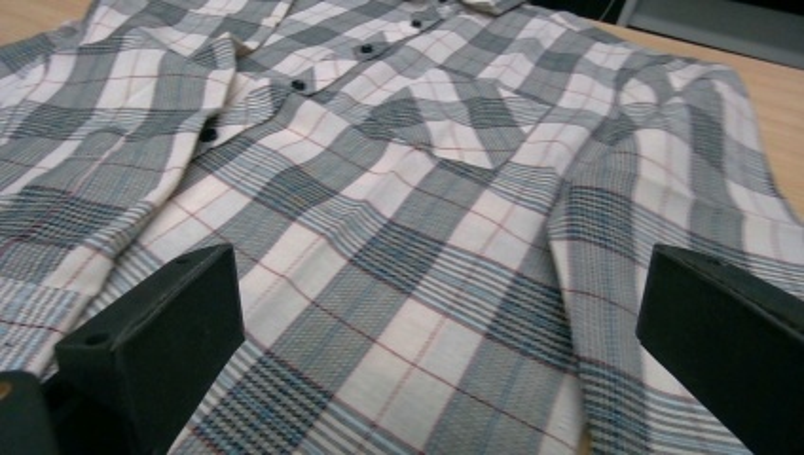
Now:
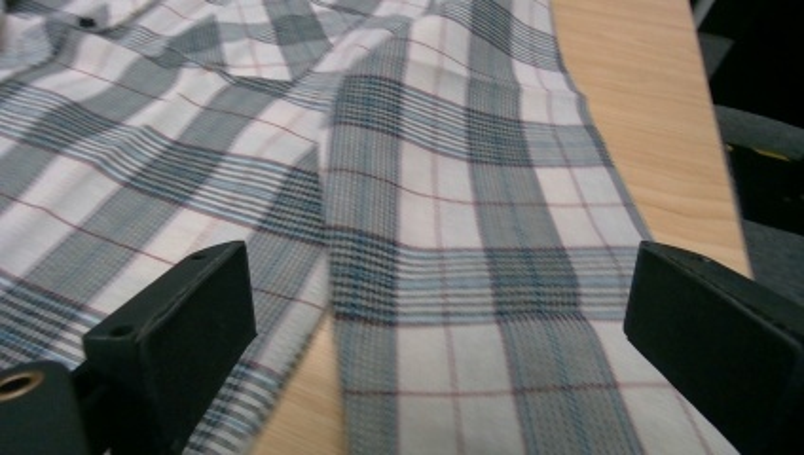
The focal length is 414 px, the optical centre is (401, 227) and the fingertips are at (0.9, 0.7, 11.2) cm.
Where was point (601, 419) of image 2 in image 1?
out of view
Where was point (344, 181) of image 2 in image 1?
[590, 306]
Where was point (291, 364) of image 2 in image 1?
out of view
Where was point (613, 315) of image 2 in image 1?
out of view
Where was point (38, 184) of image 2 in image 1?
[278, 250]
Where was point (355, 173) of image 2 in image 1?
[601, 299]
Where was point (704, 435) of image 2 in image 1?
out of view
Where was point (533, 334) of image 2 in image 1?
out of view
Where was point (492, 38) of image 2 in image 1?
[708, 156]
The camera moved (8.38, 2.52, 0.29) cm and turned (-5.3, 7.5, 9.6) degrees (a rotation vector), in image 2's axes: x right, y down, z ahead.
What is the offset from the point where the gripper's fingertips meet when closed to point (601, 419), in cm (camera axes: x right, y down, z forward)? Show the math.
In image 1: out of view, so can't triangulate
Depth ≈ 13.4 cm
Right of the camera = (x − centre x) × depth ÷ focal length = (601 − 401) × 13.4 ÷ 414 = 6.5 cm
Down from the camera = (y − centre y) × depth ÷ focal length = (419 − 227) × 13.4 ÷ 414 = 6.2 cm
Offset = (right, down, depth) − fingertips = (6.5, 6.2, 13.4) − (0.9, 0.7, 11.2) = (5.6, 5.5, 2.2) cm
If I closed now, would that point be between the fingertips? no
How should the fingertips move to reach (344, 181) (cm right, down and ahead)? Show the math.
In image 1: (590, 306)
Lens distortion: small
Corrected for the turn = (590, 306) rotated by (5.3, -7.5, -9.6) degrees = (533, 238)
Parallax in x = 533 − 344 = 189 px
Pixels from centre = 533 − 401 = 132 px
Depth = (focal length × move right − pixels from centre × move ahead) ÷ parallax = (414 × 8.38 − 132 × 0.29) ÷ 189 = (3469.32 − 38.28) ÷ 189 = 3431.04 ÷ 189 = 18.2 cm
Right of the camera = (x − centre x) × depth ÷ focal length = (344 − 401) × 18.2 ÷ 414 = -2.5 cm
Down from the camera = (y − centre y) × depth ÷ focal length = (181 − 227) × 18.2 ÷ 414 = -2.0 cm
Offset = (right, down, depth) − fingertips = (-2.5, -2.0, 18.2) − (0.9, 0.7, 11.2) = (-3.4, -2.7, 7.0) cm
If I closed now, would that point be between the fingertips? no
